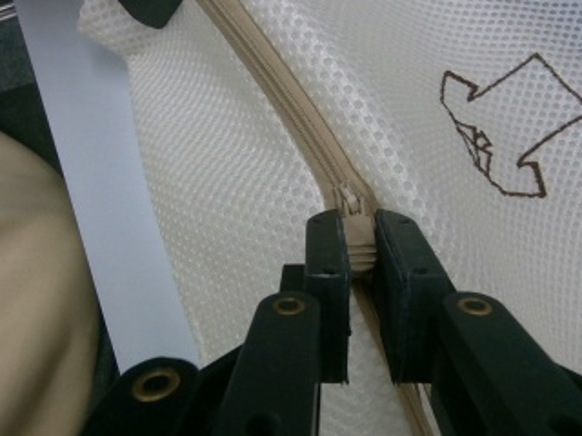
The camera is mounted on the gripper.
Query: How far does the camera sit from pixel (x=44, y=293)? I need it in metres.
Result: Seen from the camera, pixel (x=44, y=293) lies at a depth of 0.225 m.
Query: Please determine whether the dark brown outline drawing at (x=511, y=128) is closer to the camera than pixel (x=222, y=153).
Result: no
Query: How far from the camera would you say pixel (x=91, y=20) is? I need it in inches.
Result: The range from the camera to pixel (x=91, y=20) is 7.1 in.
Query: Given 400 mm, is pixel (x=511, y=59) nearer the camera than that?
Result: yes
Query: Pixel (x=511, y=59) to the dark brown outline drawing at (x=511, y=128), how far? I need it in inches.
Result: The distance separating pixel (x=511, y=59) and the dark brown outline drawing at (x=511, y=128) is roughly 1.3 in.
